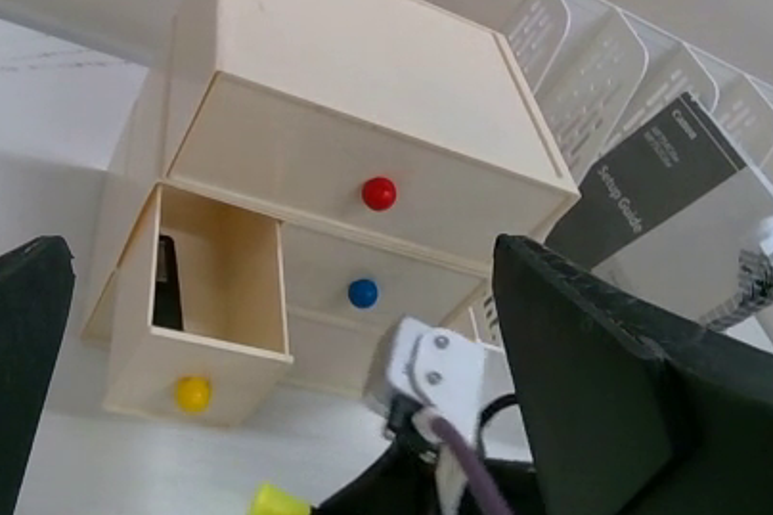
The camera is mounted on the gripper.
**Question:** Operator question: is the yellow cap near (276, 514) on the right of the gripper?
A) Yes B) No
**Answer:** B)

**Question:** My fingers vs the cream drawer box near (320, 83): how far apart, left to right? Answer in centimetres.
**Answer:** 1.4 centimetres to the right

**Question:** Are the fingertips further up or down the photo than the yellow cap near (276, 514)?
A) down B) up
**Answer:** B)

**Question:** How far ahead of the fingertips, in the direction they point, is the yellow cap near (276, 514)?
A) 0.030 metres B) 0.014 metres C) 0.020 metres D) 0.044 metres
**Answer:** A)

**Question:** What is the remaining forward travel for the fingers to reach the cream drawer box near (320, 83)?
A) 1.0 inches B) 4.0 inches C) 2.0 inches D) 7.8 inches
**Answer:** D)

